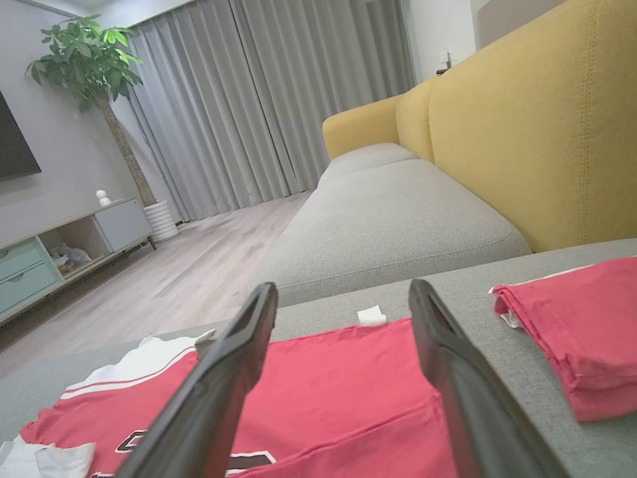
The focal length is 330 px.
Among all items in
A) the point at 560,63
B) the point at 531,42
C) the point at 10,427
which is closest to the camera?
the point at 10,427

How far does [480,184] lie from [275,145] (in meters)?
3.056

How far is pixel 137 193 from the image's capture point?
3.434 metres

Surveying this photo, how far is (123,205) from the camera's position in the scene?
9.034ft

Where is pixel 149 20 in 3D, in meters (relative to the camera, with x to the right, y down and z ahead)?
(-1.660, -2.147, 3.419)

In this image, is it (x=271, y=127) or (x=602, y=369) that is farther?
(x=271, y=127)

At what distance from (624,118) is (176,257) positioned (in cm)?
259.4

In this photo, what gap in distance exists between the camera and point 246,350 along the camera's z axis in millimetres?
81

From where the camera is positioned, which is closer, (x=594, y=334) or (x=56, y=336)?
(x=594, y=334)

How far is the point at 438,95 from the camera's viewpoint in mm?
1260

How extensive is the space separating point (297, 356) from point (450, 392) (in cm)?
25.0

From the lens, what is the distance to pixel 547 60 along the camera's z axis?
0.489 metres

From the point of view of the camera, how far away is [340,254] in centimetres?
62.5

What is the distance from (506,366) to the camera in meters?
0.226

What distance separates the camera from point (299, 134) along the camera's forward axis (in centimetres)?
359.5

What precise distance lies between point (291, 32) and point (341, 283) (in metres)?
3.434

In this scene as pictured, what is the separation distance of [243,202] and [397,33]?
2.346 m

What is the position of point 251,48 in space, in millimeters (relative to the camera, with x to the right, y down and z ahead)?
(-651, -1871, 3393)

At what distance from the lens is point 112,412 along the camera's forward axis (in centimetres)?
30.8

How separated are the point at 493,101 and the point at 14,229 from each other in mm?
2850

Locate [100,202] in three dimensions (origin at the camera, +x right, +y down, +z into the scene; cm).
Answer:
(-180.7, -29.6, 282.7)

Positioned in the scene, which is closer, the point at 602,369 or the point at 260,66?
the point at 602,369

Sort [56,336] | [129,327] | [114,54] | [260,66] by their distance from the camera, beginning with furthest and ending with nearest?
[260,66], [114,54], [56,336], [129,327]
